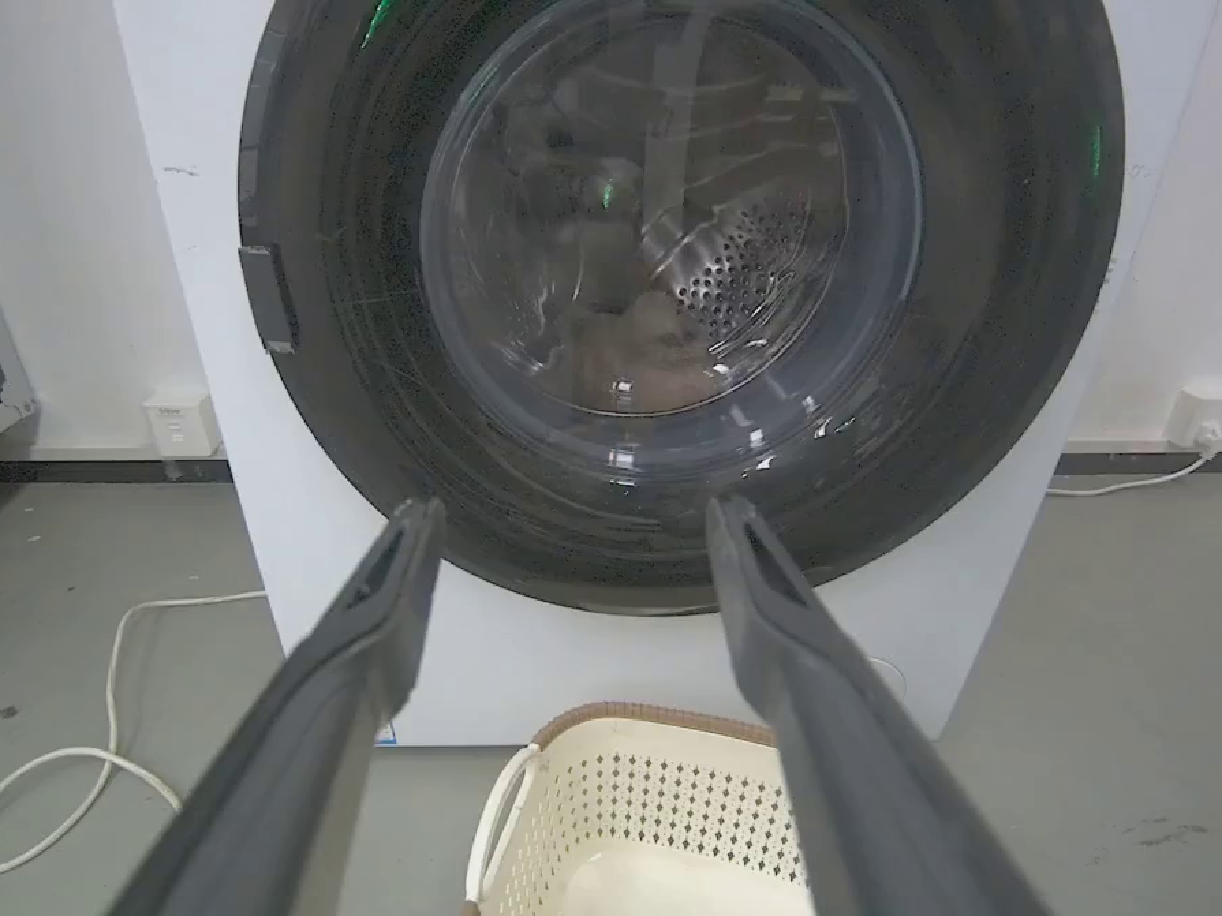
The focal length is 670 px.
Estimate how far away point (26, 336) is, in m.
1.001
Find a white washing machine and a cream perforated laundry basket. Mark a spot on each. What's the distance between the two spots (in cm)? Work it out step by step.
White washing machine: pixel (687, 250), depth ≈ 44.8 cm
Cream perforated laundry basket: pixel (632, 868), depth ≈ 56.3 cm
Gap across the image ≈ 48.7 cm
Depth gap = 56.3 - 44.8 = 11.5 cm
Straight-line distance = sqrt(gap across the image^2 + depth gap^2) = sqrt(48.7^2 + 11.5^2) = 50.0 cm
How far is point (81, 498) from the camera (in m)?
1.085
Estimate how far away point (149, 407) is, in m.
1.035
